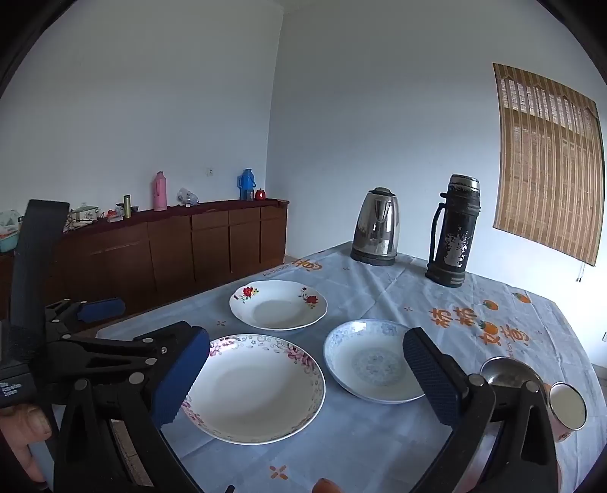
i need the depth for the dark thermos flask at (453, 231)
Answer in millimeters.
Around 567 mm
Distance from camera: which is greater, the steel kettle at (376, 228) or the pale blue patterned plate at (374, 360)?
The steel kettle
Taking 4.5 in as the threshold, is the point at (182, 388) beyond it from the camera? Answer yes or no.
No
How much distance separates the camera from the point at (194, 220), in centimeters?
Around 183.0 cm
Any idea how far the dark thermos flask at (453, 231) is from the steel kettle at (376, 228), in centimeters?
Around 25.3 cm
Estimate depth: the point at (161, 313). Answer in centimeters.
Around 37.6 cm
